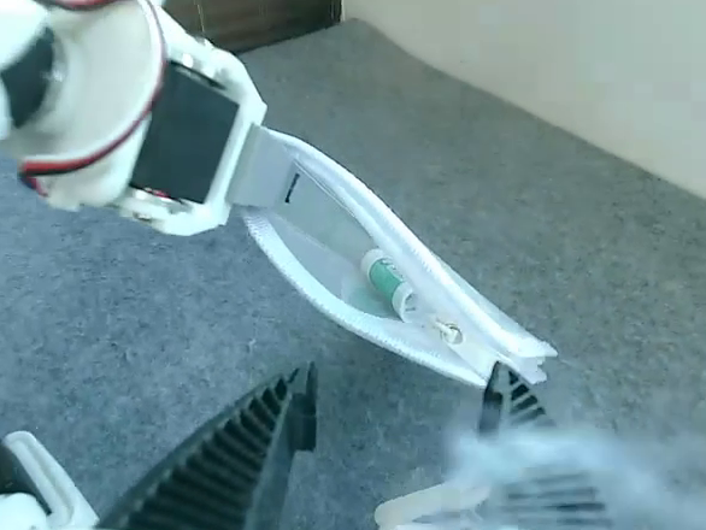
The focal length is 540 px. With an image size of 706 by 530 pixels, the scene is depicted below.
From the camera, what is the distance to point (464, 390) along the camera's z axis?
34.1cm

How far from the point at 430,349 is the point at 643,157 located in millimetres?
424

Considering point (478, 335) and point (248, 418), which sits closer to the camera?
point (248, 418)

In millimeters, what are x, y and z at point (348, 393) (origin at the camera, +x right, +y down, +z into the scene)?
(-3, 81, 341)

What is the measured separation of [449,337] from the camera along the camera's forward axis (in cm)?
21.0

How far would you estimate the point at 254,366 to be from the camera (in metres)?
0.355

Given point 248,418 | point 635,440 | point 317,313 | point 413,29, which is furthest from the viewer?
point 413,29

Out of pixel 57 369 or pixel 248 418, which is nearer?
pixel 248 418

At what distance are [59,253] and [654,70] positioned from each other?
529mm

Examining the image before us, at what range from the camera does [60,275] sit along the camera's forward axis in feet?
1.367

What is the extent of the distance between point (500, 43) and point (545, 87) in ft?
0.236

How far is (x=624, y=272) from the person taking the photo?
1.363ft

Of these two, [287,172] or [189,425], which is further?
[189,425]

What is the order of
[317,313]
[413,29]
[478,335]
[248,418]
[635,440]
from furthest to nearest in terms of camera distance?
[413,29]
[317,313]
[635,440]
[478,335]
[248,418]

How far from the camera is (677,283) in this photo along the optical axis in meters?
0.406

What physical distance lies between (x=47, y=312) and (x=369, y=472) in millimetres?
256

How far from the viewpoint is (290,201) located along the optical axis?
8.96 inches

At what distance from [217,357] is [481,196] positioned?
0.887 feet

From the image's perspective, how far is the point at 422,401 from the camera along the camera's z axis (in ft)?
1.101

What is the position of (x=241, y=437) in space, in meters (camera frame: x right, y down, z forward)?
(-0.021, 0.032, 0.101)

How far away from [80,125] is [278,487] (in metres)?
0.116

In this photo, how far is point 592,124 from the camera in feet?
1.809

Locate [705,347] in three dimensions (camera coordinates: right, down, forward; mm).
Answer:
(238, 56, 364)
